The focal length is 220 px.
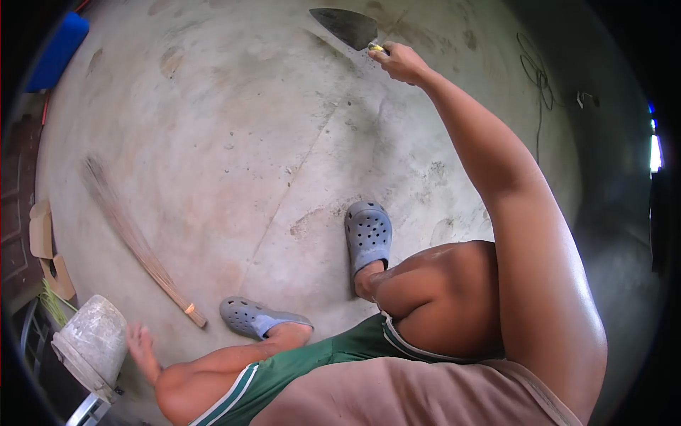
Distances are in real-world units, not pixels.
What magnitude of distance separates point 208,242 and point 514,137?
669 millimetres

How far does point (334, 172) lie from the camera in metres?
0.532

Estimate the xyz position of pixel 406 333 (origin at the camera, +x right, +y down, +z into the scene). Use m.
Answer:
(0.096, 0.145, 0.244)

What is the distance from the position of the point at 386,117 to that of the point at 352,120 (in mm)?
96

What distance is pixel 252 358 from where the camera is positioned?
35.3cm

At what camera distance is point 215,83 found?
0.393 m

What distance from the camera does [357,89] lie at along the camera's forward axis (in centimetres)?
47.2

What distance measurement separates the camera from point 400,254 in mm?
652

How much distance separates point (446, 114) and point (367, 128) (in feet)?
0.856

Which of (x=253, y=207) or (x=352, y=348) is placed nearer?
(x=352, y=348)

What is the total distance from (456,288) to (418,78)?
0.336 meters

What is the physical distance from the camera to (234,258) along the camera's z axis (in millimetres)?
548

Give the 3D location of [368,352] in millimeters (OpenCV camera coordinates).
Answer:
(62, 225, 325)

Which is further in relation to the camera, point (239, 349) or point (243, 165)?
point (243, 165)

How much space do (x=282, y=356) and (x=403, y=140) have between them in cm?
59.7

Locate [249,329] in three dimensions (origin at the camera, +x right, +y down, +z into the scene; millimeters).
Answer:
(-251, 326, 569)

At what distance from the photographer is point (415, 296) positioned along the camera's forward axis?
0.250 m

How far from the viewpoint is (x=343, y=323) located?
27.23 inches

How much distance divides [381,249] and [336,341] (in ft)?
0.842

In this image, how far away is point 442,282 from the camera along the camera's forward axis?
0.734ft

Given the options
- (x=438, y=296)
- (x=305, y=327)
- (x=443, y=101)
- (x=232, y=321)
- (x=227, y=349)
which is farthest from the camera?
(x=305, y=327)

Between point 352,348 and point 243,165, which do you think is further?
point 243,165

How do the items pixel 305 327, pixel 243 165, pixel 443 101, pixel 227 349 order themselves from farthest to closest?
pixel 305 327
pixel 243 165
pixel 227 349
pixel 443 101
